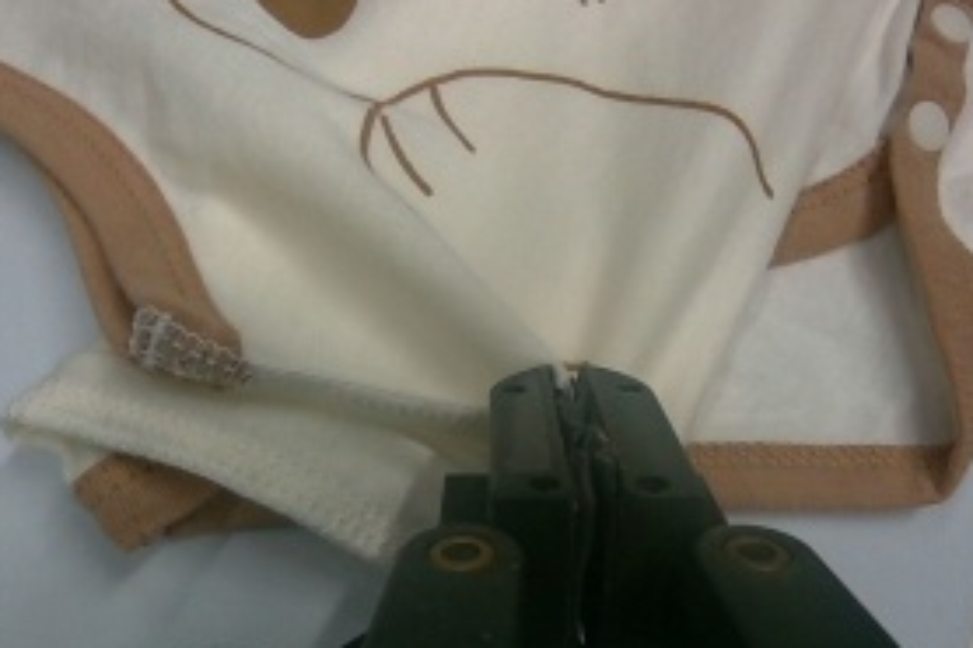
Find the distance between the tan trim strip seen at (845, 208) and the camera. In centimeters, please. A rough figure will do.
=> approximately 13 centimeters
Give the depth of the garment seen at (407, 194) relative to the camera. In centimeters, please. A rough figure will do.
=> approximately 12 centimeters
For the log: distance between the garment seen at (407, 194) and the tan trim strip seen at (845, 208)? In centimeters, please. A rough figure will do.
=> approximately 8 centimeters
